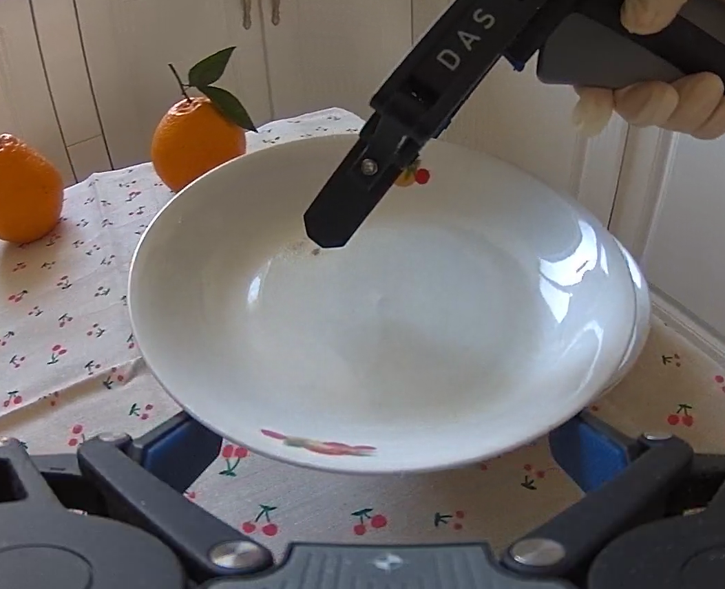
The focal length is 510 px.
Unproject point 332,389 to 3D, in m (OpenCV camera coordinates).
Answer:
(-0.010, 0.030, 0.160)

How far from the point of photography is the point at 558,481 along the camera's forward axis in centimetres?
19.9

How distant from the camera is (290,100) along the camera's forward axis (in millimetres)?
1116

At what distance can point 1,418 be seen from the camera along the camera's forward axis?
23.4 cm

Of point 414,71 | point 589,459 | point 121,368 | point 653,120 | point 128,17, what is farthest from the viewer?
point 128,17

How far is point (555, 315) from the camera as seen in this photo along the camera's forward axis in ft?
0.558

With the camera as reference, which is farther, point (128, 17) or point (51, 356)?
point (128, 17)

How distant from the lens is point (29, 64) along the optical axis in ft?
2.555

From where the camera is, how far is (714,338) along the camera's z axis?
28.25 inches

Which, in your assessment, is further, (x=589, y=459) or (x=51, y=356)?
(x=51, y=356)

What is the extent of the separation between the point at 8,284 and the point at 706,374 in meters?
0.480

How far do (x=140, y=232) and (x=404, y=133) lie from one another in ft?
0.995

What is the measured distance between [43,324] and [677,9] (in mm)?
385

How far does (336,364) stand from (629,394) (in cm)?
15.8

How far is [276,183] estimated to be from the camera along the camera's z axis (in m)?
0.214

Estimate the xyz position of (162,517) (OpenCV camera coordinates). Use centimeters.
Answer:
(-3.1, 3.4, 6.9)

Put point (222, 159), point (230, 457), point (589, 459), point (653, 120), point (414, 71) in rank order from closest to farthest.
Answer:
1. point (589, 459)
2. point (414, 71)
3. point (653, 120)
4. point (230, 457)
5. point (222, 159)

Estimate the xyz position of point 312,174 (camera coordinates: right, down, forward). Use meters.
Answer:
(-0.022, -0.053, 0.221)

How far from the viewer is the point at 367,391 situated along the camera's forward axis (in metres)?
0.160

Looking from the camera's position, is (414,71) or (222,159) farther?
(222,159)

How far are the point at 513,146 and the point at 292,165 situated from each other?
0.898 m

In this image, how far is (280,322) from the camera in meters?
0.180

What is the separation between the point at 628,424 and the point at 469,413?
0.392ft
